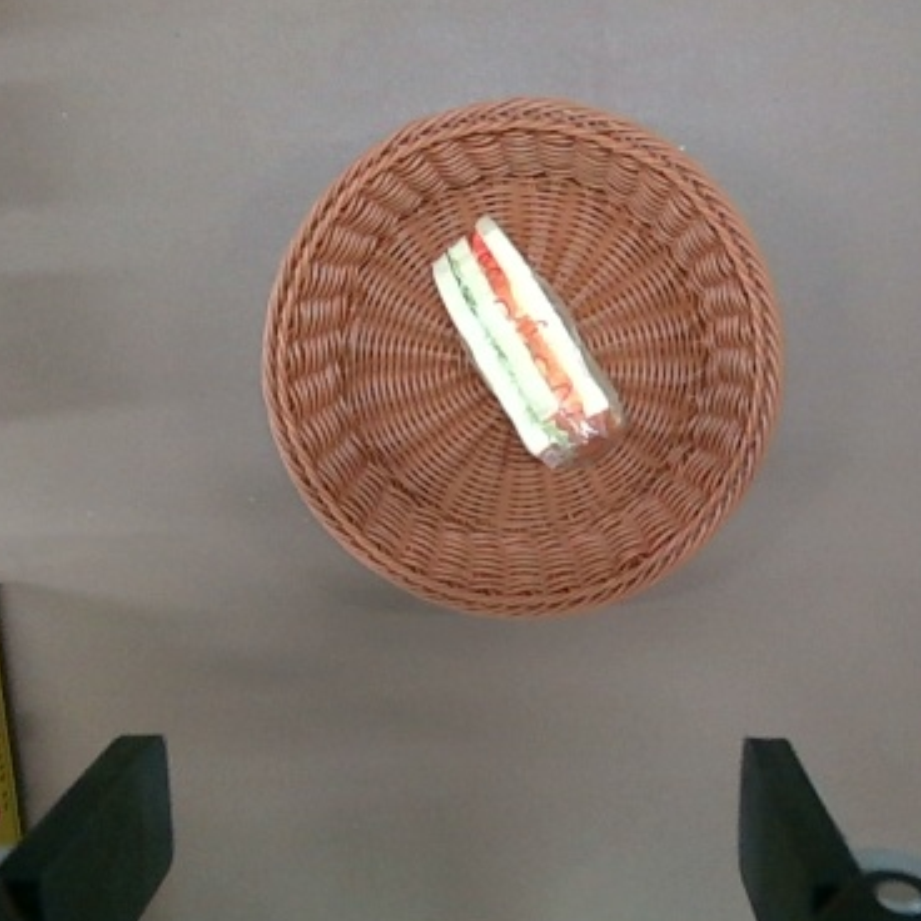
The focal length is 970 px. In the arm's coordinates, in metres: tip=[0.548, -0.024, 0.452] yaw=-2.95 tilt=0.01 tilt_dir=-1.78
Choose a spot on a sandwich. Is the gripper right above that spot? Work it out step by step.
Sandwich: at (524, 341)
Going straight down, the gripper lands at: (507, 416)
Error right in the picture: about 0.011 m
Error up in the picture: about 0.050 m
Picture right, in the arm's axes = (cos(yaw), sin(yaw)) = (cos(-2.95), sin(-2.95)) = (-0.982, -0.190)
Picture up, in the arm's axes = (-sin(yaw), cos(yaw)) = (0.190, -0.982)
Move = error right * picture right + error up * picture up = 0.011 * (-0.982, -0.190) + 0.050 * (0.190, -0.982) = (-0.001, -0.051) m
Target = tip + move = (0.548, -0.024) + (-0.001, -0.051) = (0.547, -0.075) m
Length of the move = sqrt((-0.001)^2 + (-0.051)^2) = 0.051 m
Lined up (within 0.02 m)? 0.051 >= 0.02, so no
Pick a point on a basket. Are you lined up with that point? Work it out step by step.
Basket: at (331, 404)
Going straight down, the gripper lands at: (507, 416)
Error right in the picture: about -0.105 m
Error up in the picture: about 0.010 m
Picture right, in the arm's axes = (cos(yaw), sin(yaw)) = (cos(-2.95), sin(-2.95)) = (-0.982, -0.190)
Picture up, in the arm's axes = (-sin(yaw), cos(yaw)) = (0.190, -0.982)
Move = error right * picture right + error up * picture up = -0.105 * (-0.982, -0.190) + 0.010 * (0.190, -0.982) = (0.105, 0.010) m
Target = tip + move = (0.548, -0.024) + (0.105, 0.010) = (0.653, -0.014) m
Length of the move = sqrt(0.105^2 + 0.010^2) = 0.105 m
Lined up (within 0.02 m)? 0.105 >= 0.02, so no
